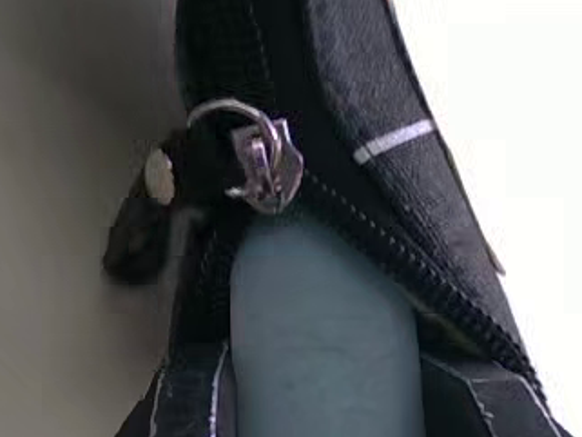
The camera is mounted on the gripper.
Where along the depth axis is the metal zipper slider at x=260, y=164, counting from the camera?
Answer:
around 93 mm
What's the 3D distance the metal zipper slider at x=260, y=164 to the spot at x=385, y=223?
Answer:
around 18 mm
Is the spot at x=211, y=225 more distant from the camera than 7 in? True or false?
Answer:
false
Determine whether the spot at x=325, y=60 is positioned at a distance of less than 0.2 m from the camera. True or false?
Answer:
true
